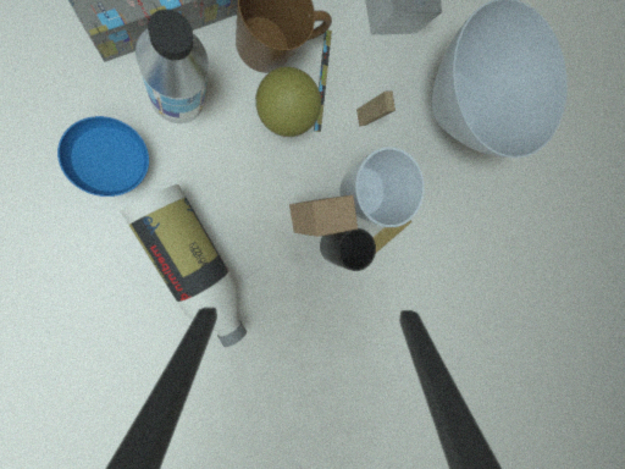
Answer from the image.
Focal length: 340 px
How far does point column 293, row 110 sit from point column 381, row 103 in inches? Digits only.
4
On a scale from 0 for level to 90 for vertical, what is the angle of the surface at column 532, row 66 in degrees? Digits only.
66
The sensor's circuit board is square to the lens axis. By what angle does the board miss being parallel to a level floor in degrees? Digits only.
20
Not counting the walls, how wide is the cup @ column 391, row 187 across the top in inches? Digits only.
3
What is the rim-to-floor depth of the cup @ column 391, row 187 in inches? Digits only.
3
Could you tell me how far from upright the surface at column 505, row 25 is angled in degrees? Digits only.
23
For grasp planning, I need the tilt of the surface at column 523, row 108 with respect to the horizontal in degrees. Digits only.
62
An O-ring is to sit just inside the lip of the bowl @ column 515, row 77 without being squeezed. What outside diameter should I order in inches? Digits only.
7
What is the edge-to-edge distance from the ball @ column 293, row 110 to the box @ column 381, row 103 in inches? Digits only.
3
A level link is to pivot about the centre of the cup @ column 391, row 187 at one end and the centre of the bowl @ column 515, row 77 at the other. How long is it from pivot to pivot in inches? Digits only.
8
